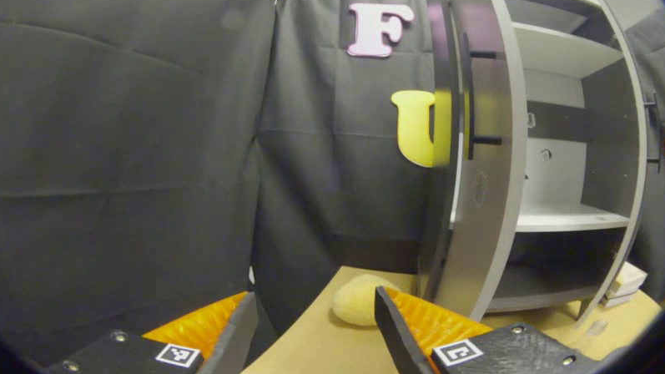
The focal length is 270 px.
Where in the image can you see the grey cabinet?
[566, 219]

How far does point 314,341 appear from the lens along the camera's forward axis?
1.722 ft

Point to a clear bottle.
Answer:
(596, 328)

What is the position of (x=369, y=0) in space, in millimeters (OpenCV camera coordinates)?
(196, -1000, 973)

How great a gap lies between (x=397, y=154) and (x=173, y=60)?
84.2 cm

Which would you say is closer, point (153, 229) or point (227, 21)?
point (153, 229)

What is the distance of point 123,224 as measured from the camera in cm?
53.9

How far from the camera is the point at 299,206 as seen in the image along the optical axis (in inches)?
40.91

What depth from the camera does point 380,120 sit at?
0.946 meters

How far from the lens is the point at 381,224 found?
0.989 metres

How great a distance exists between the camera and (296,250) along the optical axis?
106.1 cm

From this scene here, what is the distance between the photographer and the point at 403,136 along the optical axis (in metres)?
0.915

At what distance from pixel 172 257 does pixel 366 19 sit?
1.298m

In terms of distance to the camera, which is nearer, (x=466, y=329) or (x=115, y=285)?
(x=466, y=329)

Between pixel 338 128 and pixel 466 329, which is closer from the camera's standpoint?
pixel 466 329

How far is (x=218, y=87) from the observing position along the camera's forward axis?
805mm

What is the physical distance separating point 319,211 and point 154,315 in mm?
740

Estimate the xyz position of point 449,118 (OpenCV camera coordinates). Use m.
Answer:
(0.236, -0.147, 0.480)

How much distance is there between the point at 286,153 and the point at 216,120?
12.13 inches
